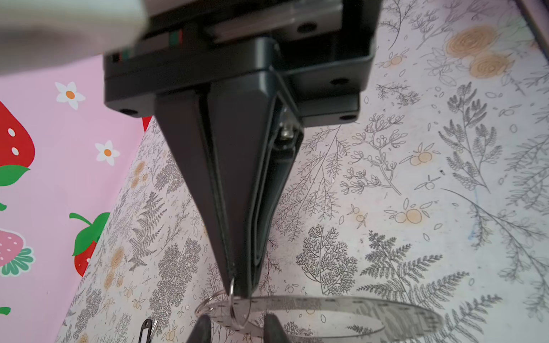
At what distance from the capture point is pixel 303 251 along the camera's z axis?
26.1 cm

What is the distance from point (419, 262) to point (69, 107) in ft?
2.345

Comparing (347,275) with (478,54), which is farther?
(478,54)

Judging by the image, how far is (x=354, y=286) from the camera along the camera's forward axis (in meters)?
0.223

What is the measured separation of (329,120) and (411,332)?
16.9 cm

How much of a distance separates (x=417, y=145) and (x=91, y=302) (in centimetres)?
55.9

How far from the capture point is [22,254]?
39.8cm

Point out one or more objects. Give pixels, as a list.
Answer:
- keyring (414, 322)

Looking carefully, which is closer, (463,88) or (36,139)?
(463,88)

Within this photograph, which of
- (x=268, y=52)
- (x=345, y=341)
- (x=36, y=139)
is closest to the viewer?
(x=268, y=52)

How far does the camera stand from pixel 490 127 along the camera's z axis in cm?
24.4

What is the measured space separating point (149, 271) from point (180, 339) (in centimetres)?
12.8

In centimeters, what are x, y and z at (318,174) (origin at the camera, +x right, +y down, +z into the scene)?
(5.0, 0.5, 30.2)

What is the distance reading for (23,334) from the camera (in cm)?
37.4

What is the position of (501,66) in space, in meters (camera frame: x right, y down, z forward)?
(0.209, -0.091, 0.269)

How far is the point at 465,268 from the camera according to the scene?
0.199 meters

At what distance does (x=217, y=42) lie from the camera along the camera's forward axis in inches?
3.27

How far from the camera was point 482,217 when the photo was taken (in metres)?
0.211
